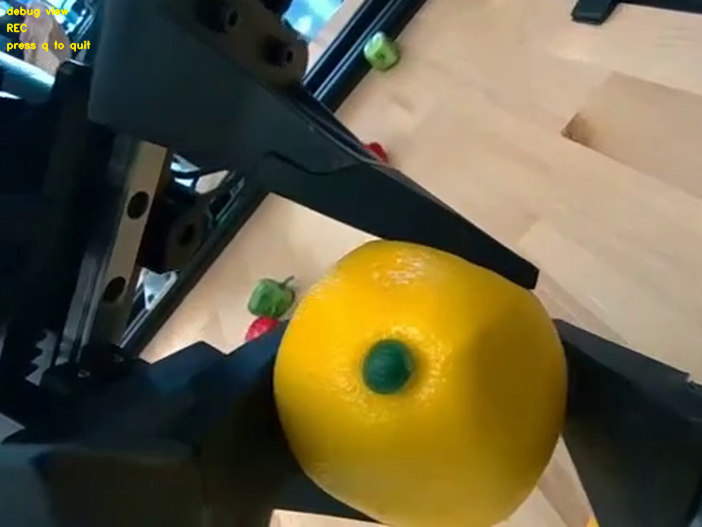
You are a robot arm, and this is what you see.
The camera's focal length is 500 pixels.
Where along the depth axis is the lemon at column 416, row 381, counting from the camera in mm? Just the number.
67
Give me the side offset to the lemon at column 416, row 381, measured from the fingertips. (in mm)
6 to the left
